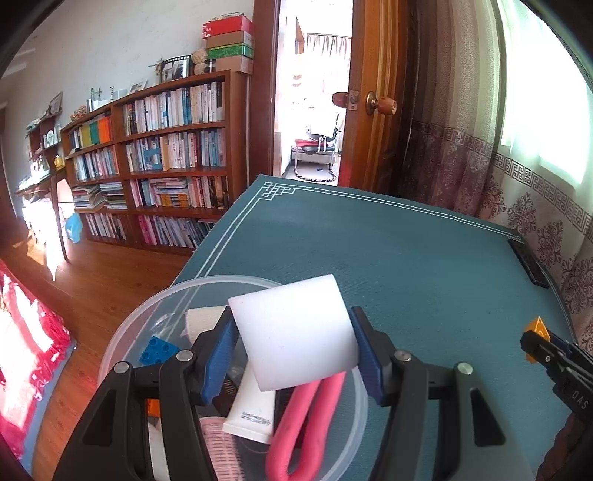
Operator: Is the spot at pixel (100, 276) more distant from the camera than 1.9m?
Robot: no
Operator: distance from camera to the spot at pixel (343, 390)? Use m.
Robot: approx. 0.151m
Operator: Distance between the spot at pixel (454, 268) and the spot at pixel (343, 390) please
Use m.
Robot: approx. 0.276m
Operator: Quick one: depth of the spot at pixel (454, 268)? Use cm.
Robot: approx. 29.6cm
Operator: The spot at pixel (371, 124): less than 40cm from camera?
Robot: no
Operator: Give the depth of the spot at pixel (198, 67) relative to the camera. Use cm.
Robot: approx. 77.7cm
